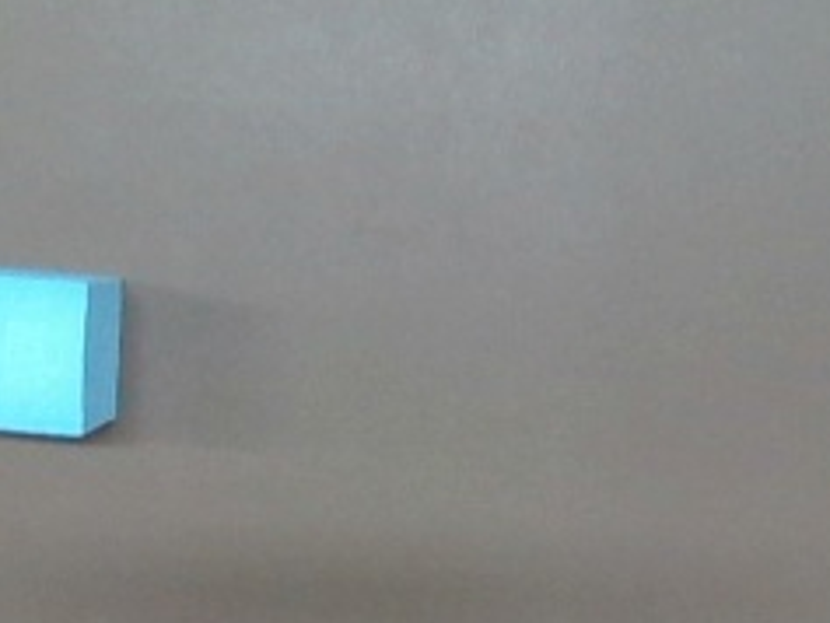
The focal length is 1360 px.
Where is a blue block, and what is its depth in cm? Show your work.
Pixel: (33, 341)
Edges: (26, 431), (32, 270)
Size in pixels = √((32 − 26)² + (431 − 270)²) = 161 px
Physical size ≈ 6.3 cm
Depth = focal length × physical size / size in pixels = 1360 × 6.3 / 161 = 53.2 cm
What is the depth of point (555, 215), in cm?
57.4
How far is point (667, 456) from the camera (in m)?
0.593
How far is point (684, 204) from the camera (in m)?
0.571
